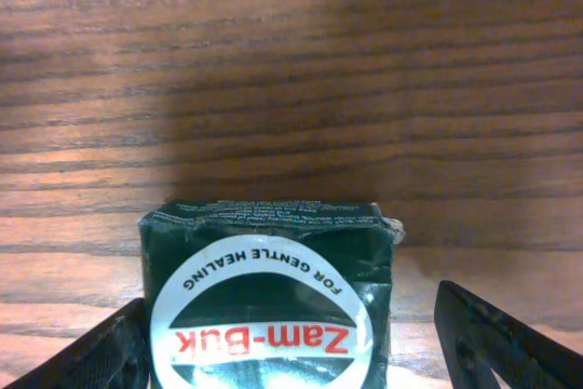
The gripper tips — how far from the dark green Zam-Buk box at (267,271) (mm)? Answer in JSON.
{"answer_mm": 27}
